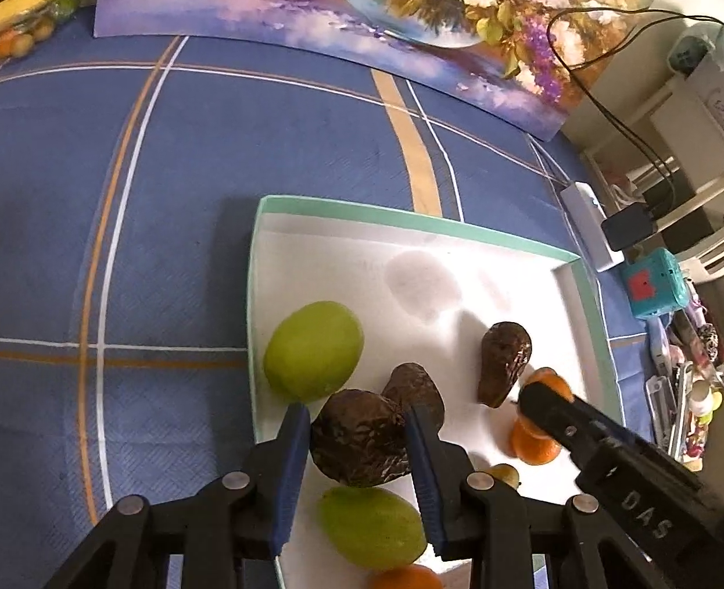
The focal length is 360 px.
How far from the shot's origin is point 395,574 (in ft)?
0.424

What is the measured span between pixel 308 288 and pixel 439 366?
0.293ft

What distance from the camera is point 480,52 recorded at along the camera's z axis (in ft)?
1.037

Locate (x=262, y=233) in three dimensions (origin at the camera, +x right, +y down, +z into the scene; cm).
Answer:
(-5.4, -3.4, 18.8)

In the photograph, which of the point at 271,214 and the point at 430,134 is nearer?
the point at 271,214

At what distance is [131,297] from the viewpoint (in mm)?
148

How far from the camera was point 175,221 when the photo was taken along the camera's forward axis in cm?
17.2

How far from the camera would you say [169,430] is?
134 mm

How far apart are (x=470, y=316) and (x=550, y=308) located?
10.4 centimetres

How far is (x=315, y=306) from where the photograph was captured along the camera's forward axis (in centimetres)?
15.4

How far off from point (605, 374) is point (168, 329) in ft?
1.081

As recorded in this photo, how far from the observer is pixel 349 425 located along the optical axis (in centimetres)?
11.3

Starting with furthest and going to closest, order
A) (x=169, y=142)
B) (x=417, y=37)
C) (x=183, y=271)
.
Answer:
1. (x=417, y=37)
2. (x=169, y=142)
3. (x=183, y=271)

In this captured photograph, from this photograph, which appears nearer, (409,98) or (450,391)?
(450,391)

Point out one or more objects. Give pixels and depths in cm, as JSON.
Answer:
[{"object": "dark brown avocado", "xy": [356, 442], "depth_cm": 11.1}]

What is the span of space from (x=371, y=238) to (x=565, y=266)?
0.671 ft

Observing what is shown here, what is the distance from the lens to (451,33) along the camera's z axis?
0.293 meters

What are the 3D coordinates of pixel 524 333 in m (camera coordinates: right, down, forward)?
(0.102, 0.023, 0.206)
